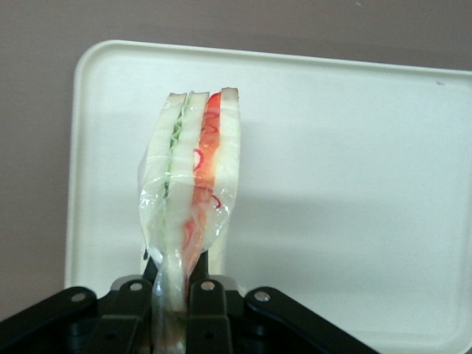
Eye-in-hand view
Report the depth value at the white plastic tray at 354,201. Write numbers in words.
thirty centimetres
